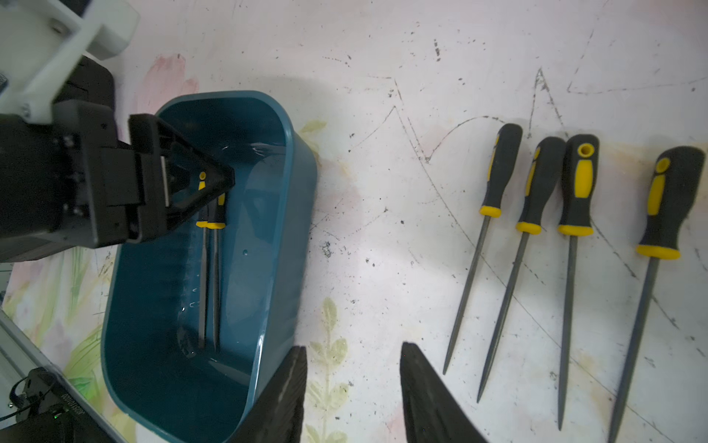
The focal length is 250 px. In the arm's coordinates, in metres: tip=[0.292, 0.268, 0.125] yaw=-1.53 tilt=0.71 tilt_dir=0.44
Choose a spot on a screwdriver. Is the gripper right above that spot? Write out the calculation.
Screwdriver: pixel (505, 151)
Where the gripper would land: (395, 310)
Offset right in the image ≈ 0.082 m
Offset up in the image ≈ 0.107 m
Image right, in the arm's axes = (cos(yaw), sin(yaw)) = (cos(-1.53), sin(-1.53)) = (0.041, -0.999)
Image up, in the arm's axes = (-sin(yaw), cos(yaw)) = (0.999, 0.041)
Move = offset right · image right + offset up · image up = 0.082 · (0.041, -0.999) + 0.107 · (0.999, 0.041) = (0.110, -0.078) m
Goal = tip + move = (0.292, 0.268) + (0.110, -0.078) = (0.402, 0.190) m
Length of the move = √(0.110² + (-0.078)²) = 0.135 m
Lined up (within 0.02 m)? 0.135 ≥ 0.02, so no
